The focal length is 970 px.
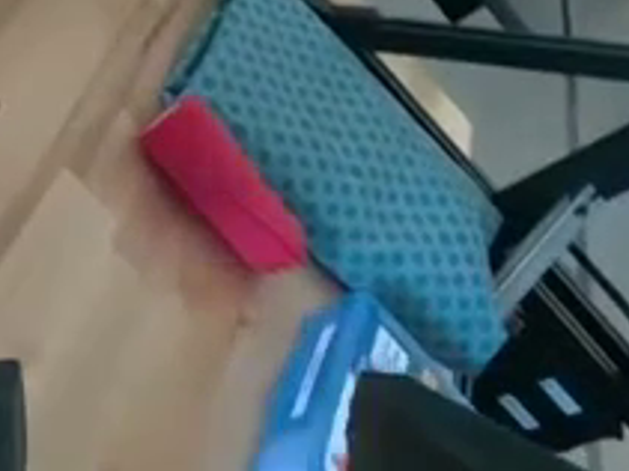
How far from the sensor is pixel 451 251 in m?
0.53

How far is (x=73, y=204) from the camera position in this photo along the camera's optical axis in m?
0.42

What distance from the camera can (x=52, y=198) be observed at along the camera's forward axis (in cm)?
41.6

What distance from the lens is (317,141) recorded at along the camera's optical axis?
0.52 metres

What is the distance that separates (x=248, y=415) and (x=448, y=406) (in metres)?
0.37

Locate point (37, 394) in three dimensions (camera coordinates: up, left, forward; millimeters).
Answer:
(-63, 108, 366)

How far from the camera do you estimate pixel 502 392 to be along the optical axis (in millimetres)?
687

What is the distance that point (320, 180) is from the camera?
0.51m

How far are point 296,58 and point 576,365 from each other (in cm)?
27.3

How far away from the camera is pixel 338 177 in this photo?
1.680ft

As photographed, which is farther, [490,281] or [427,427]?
[490,281]

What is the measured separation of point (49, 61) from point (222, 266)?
5.26 inches

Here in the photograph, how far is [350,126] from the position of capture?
0.54m

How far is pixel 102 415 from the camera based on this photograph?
38.8 cm

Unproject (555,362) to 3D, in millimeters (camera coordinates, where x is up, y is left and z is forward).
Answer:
(-81, -148, 662)

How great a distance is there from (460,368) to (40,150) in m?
0.24

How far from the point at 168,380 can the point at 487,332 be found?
0.18m

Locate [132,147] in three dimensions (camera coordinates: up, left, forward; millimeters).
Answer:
(44, 91, 475)

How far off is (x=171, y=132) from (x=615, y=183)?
0.827ft
